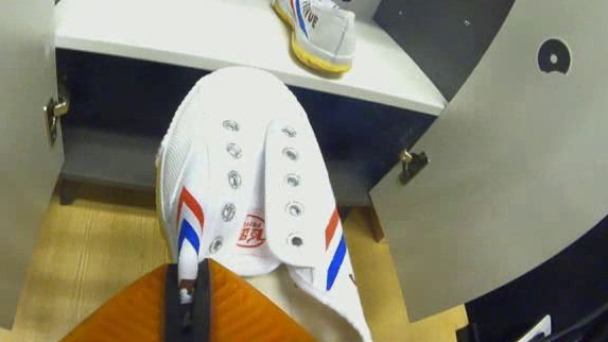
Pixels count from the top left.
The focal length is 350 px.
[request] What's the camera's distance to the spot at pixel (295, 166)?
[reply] Along the camera's viewing axis, the spot at pixel (295, 166) is 183 mm out.
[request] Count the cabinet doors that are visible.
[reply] Two cabinet doors are visible.
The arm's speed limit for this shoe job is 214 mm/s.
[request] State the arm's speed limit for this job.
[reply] The arm's speed limit for this job is 214 mm/s.
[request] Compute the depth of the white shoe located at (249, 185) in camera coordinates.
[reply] The white shoe located at (249, 185) appears at a camera distance of 177 mm.
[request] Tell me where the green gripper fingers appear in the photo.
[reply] The gripper fingers are orange rather than green, and they appear at the bottom of the photo.
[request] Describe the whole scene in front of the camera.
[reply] An orange gripper is at a white canvas shoe with red and blue stripes, in front of an open cabinet. Another shoe with a yellowish sole rests on a white shelf inside, and both cabinet doors stand open. The floor below looks like light wood.
